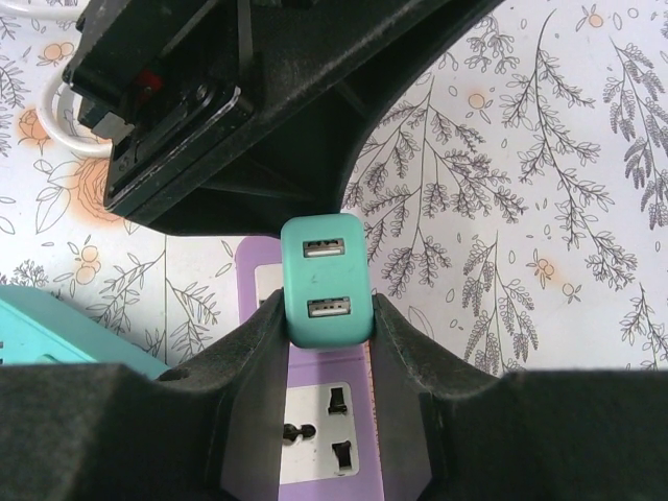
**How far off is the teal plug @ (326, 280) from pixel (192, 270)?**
approx. 10.3 centimetres

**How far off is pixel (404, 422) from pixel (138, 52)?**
approx. 9.5 centimetres

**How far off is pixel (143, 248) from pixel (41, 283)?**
approx. 5.1 centimetres

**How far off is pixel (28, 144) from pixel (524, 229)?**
approx. 26.1 centimetres

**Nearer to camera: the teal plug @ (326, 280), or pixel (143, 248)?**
the teal plug @ (326, 280)

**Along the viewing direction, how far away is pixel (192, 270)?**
approx. 20.0 centimetres

